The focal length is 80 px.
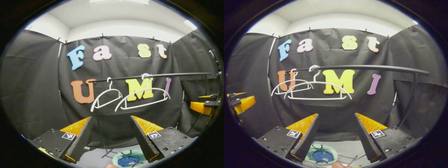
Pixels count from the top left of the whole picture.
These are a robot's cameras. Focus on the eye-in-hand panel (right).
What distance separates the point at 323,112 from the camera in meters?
0.89

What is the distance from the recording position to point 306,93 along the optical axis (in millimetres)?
865

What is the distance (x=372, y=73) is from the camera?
837 mm

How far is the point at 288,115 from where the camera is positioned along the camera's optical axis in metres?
0.85

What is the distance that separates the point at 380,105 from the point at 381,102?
40 mm

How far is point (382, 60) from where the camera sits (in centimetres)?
82.1

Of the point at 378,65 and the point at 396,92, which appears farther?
the point at 396,92

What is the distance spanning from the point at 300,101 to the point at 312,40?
922 millimetres

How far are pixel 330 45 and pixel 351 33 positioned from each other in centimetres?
38.3

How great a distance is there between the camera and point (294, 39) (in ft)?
2.55

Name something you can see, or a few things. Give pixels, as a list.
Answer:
- larger hanger (317, 91)
- smaller hanger (284, 81)
- person (338, 165)

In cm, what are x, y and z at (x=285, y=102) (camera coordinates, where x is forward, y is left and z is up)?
(83.8, 70.0, -29.0)

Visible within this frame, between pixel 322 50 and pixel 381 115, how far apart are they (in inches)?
51.64

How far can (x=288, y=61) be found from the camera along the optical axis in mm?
792

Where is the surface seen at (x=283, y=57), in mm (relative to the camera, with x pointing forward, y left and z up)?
(777, 709, 411)

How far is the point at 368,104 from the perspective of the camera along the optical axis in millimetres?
873

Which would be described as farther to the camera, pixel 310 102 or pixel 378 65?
pixel 310 102
